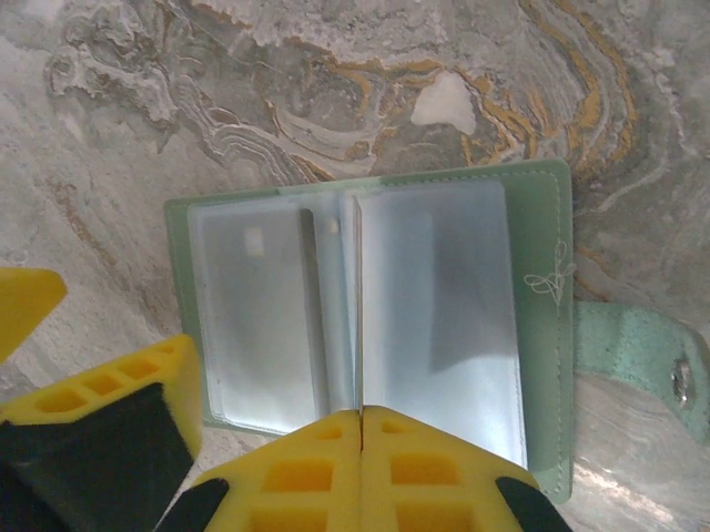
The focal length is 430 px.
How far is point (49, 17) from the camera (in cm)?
22.5
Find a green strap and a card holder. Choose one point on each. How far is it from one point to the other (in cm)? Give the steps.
Green strap: pixel (632, 349), depth ≈ 12.2 cm
Card holder: pixel (544, 334), depth ≈ 13.1 cm
Difference across the image ≈ 2.2 cm
Depth difference = 13.1 - 12.2 = 0.9 cm
Total distance = √(difference across the image² + depth difference²) = √(2.2² + 0.9²) = 2.4 cm
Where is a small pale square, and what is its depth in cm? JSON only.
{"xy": [252, 237], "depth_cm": 17.5}
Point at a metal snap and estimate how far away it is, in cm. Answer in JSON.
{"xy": [681, 379], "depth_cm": 11.8}
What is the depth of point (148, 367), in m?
0.139
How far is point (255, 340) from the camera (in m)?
0.181
